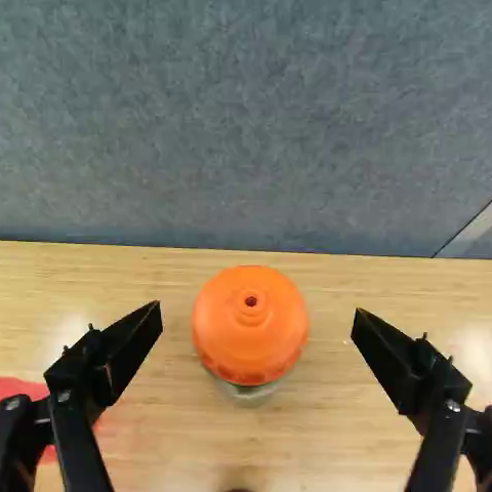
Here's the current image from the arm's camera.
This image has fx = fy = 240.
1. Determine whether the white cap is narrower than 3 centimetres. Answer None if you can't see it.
None
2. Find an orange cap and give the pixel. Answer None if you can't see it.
x=249, y=321
